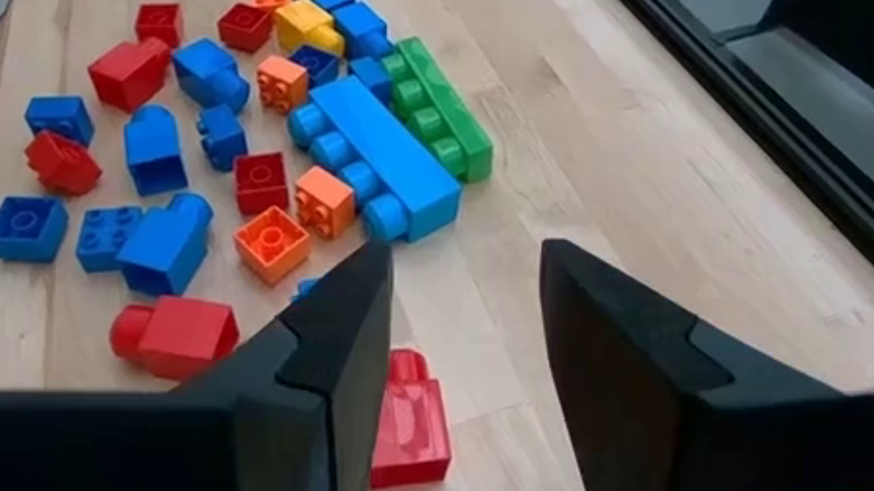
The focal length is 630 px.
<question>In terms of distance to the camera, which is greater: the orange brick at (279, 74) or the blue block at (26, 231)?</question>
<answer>The orange brick</answer>
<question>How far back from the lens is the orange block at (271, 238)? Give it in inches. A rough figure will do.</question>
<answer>15in</answer>
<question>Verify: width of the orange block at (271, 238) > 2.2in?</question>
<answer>No</answer>
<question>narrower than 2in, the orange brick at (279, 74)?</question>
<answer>Yes</answer>
